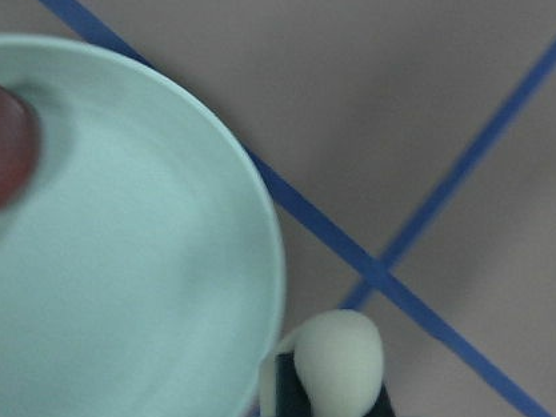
Which one is closer to the lens, the spot at pixel 308,167 or the spot at pixel 371,365, in this image? Going with the spot at pixel 371,365.
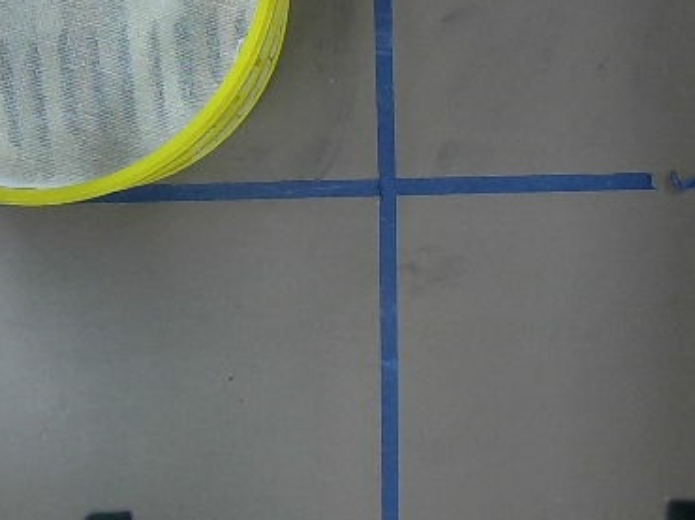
Which one is closer to the lens, the spot at pixel 70,25 or the spot at pixel 173,445, in this image? Going with the spot at pixel 70,25.
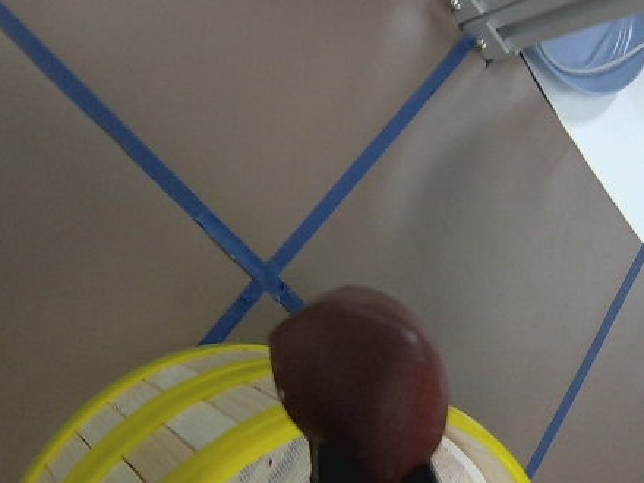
Which one is closer to the lens, the spot at pixel 283,277 or the spot at pixel 72,198, in this image? Going with the spot at pixel 72,198.
